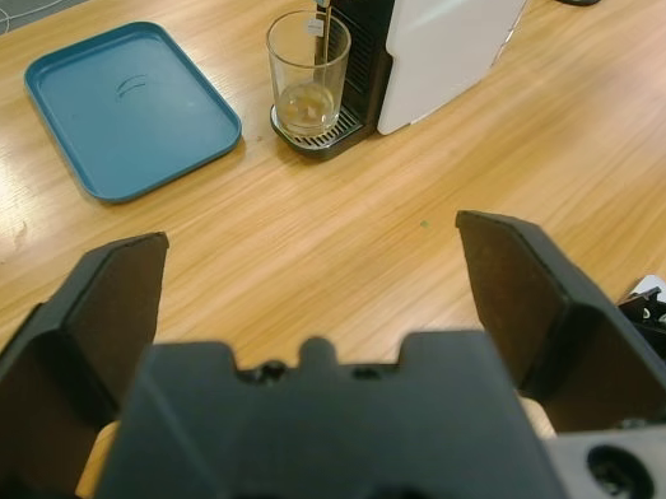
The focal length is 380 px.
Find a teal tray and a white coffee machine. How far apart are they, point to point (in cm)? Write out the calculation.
Teal tray: pixel (127, 102), depth ~ 42.1 cm
White coffee machine: pixel (457, 7), depth ~ 31.5 cm
Difference in the image plane ~ 32.8 cm
Depth difference = 42.1 - 31.5 = 10.6 cm
Total distance = sqrt(difference in the image plane**2 + depth difference**2) = sqrt(32.8**2 + 10.6**2) = 34.5 cm
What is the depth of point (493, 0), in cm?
34.3
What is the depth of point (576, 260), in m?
0.36
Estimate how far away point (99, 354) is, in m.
0.08
